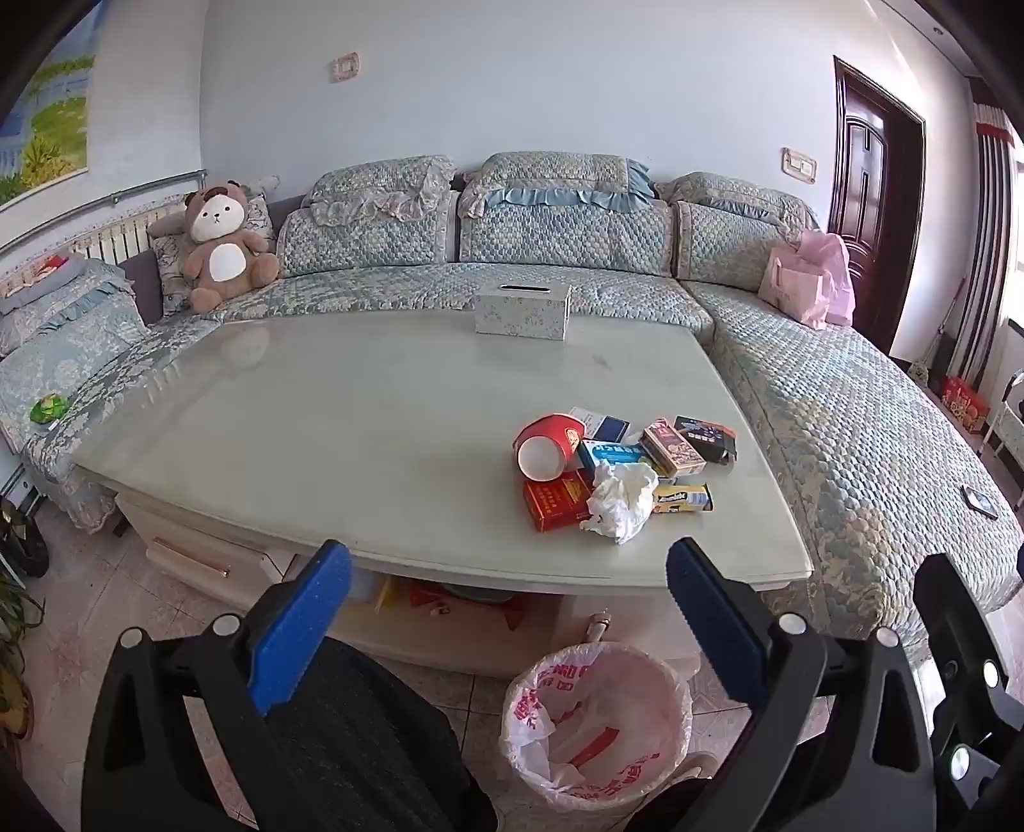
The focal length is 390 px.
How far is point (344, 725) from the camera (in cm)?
25.4
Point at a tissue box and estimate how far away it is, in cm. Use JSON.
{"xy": [521, 309], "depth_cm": 75.8}
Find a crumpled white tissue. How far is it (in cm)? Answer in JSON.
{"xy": [619, 496], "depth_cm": 37.4}
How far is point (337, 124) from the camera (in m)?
1.525
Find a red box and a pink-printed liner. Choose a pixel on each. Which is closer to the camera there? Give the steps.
Red box: at (557, 504), depth ≈ 40.3 cm
Pink-printed liner: at (599, 723), depth ≈ 56.6 cm
Comparison: 40.3 < 56.6
Answer: red box
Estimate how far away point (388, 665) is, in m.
0.683
